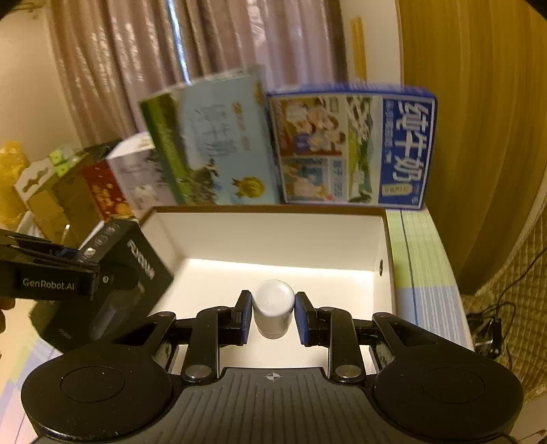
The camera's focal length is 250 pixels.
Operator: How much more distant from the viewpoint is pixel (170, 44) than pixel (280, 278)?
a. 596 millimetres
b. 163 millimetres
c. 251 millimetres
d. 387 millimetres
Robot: a. 596 millimetres
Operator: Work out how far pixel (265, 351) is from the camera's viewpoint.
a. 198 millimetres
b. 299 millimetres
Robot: b. 299 millimetres
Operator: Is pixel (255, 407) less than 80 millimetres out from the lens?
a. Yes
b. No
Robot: a. Yes
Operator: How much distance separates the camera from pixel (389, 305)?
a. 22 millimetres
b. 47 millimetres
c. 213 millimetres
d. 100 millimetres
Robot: c. 213 millimetres
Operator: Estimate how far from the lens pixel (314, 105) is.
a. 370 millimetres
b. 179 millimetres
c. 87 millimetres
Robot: a. 370 millimetres
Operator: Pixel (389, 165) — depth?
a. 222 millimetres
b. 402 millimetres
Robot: b. 402 millimetres
